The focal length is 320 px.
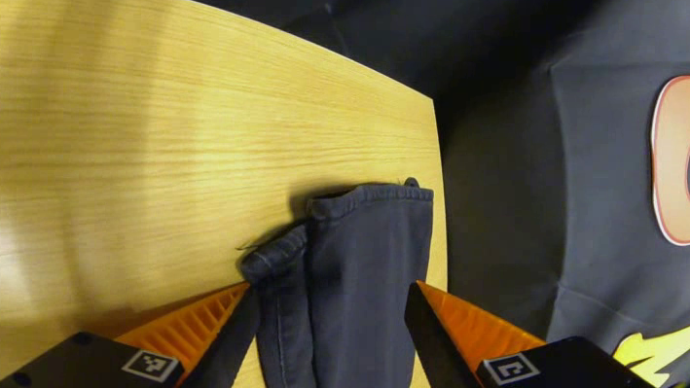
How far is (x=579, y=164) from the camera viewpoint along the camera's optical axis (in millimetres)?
311

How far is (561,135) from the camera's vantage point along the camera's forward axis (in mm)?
318

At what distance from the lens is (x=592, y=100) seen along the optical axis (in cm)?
28.4

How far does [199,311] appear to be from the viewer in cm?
10.9

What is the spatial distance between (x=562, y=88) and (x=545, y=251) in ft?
0.794

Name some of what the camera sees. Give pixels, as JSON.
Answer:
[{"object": "counter", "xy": [109, 133]}, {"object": "jeans", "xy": [353, 298]}]

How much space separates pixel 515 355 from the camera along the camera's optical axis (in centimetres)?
7.3

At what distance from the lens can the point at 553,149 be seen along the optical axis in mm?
327

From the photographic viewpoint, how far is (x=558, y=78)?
11.97 inches

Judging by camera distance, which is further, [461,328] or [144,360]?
[461,328]

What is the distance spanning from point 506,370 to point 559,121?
370 mm

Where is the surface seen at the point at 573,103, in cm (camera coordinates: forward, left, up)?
(29.9, -28.9, 12.1)

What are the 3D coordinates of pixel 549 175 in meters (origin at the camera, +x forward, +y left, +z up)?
(0.336, -0.260, 0.021)

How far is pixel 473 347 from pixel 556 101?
0.369 m

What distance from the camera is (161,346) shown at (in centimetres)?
7.9

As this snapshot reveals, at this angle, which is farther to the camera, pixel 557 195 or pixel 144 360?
pixel 557 195

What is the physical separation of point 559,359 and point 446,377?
0.039 metres
